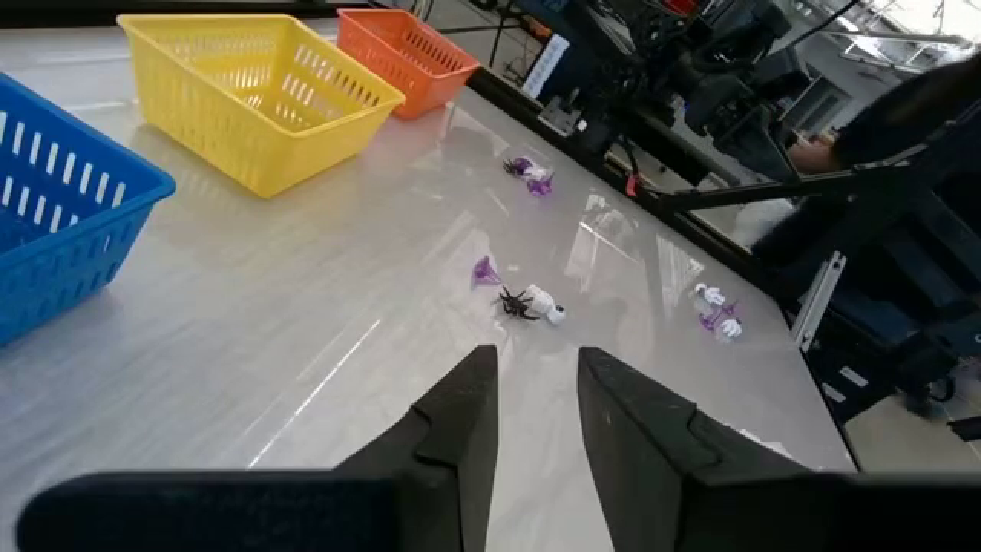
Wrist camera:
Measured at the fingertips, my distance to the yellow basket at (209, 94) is 10.1 in.
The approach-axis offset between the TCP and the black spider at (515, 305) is 9.3 in.
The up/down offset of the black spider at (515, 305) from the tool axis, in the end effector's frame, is 3.3 in down.
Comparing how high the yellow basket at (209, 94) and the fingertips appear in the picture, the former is higher.
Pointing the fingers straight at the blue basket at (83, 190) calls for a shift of 7.0 in to the left and 0.9 in up.
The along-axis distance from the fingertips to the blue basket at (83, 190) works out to 4.1 in.
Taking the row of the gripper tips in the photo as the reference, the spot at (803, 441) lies below it.
